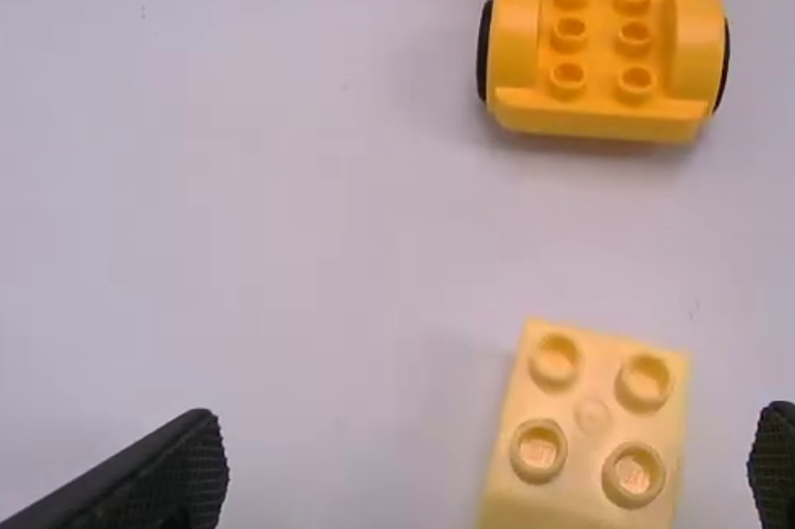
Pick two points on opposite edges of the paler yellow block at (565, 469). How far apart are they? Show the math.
Real size ≈ 3.0 cm
Opposite edges: (492, 455), (676, 492)
Size in pixels = √((676 − 492)² + (492 − 455)²) = 188 px
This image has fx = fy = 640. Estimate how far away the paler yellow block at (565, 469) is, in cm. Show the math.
Depth = focal length × real size / size in pixels = 640 × 3.0 / 188 = 10.2 cm
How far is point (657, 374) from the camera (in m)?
0.112
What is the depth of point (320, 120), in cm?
17.7
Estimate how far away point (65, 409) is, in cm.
13.6
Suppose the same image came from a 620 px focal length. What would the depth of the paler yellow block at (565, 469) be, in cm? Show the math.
Depth = focal length × real size / size in pixels = 620 × 3.0 / 188 = 9.9 cm
